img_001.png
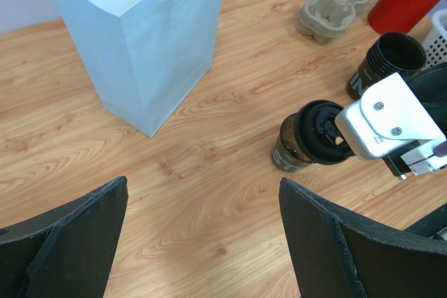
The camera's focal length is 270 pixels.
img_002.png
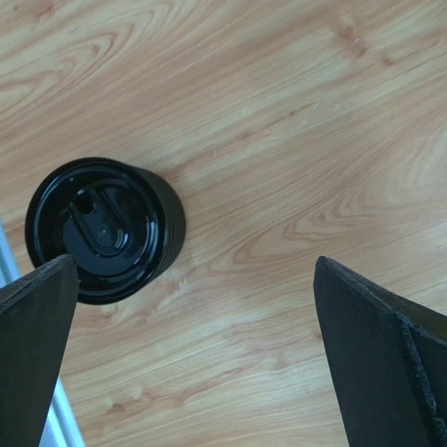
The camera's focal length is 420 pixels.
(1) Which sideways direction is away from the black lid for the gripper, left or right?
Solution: right
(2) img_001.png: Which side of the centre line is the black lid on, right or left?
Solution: right
